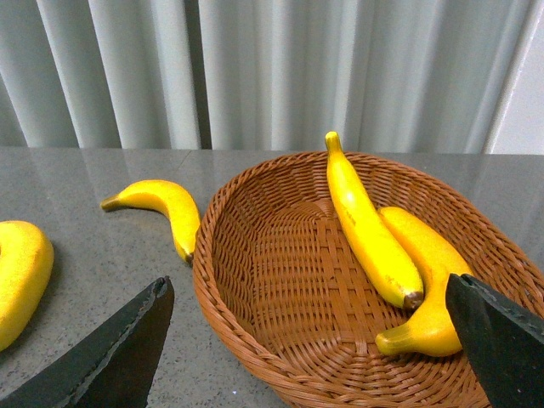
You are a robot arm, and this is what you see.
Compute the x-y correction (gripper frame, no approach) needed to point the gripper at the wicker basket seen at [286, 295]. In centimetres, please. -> 0.3 centimetres right, 14.6 centimetres down
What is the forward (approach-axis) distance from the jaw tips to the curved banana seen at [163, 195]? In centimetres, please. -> 28.6 centimetres
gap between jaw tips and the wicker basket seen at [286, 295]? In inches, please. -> 8.1 inches
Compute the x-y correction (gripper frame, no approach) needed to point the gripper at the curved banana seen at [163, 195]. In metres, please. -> 0.141 metres left, 0.123 metres down
